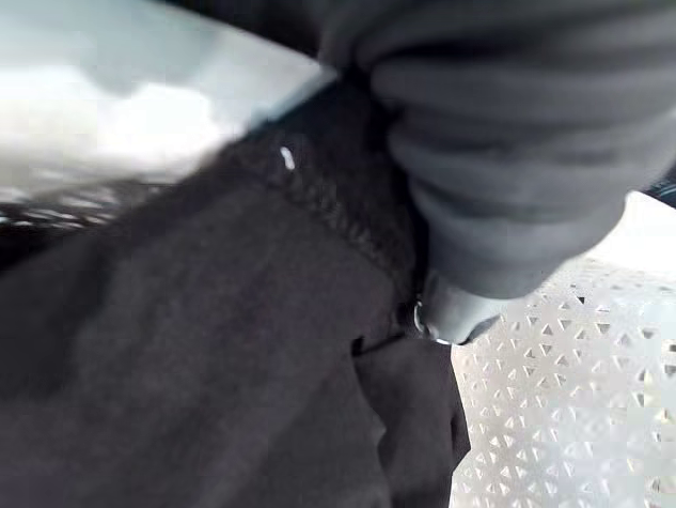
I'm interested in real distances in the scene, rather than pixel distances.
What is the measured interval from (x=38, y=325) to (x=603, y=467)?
18.3cm

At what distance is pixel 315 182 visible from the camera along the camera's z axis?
6.3cm

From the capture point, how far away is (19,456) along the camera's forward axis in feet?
0.139

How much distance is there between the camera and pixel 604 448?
124 mm

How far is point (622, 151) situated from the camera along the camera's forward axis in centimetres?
4.6

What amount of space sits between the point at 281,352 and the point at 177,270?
23 mm

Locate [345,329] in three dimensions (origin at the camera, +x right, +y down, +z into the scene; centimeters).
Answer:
(0.2, 1.6, 6.8)

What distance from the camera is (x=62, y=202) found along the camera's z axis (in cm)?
6.2

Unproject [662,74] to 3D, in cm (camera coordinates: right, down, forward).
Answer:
(3.9, -2.1, 3.8)

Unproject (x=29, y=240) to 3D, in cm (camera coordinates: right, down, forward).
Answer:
(-6.1, -0.3, 6.5)

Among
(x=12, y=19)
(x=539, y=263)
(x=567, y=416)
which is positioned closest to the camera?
(x=12, y=19)

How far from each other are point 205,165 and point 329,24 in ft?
0.104

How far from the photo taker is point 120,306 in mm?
50

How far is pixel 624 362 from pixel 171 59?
0.169 metres

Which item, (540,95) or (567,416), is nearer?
(540,95)

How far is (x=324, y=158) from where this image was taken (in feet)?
0.210

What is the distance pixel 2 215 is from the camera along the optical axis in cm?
6.2

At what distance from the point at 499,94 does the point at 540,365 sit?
5.90 inches

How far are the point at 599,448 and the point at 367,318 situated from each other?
0.431 ft

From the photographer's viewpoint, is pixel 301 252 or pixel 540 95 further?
pixel 301 252

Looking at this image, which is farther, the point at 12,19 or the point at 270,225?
the point at 270,225

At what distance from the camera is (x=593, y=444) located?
12.8 cm

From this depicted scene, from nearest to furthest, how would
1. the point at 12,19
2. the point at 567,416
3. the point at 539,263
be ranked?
1. the point at 12,19
2. the point at 539,263
3. the point at 567,416
